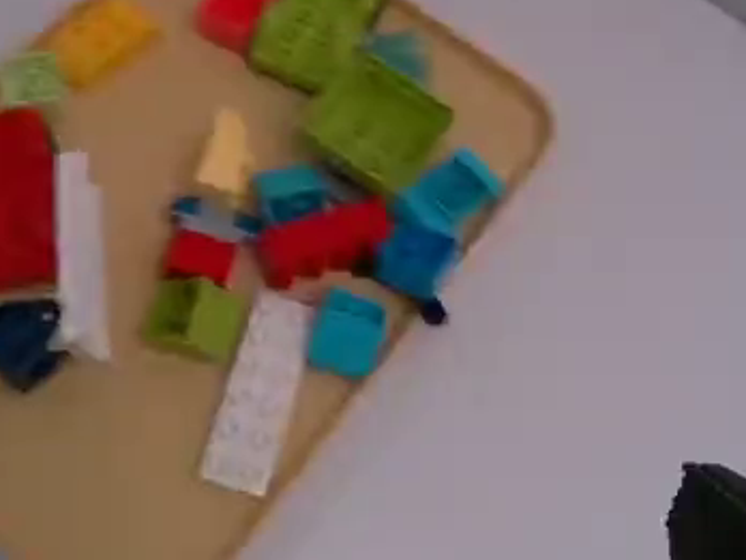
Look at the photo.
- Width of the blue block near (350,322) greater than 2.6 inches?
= no
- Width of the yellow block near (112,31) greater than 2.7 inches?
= no
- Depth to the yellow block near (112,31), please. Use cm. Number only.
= 47.7
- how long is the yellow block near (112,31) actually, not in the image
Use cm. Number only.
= 5.7
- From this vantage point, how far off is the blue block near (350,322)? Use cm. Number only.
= 40.4
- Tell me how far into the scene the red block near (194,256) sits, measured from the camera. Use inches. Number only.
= 16.1
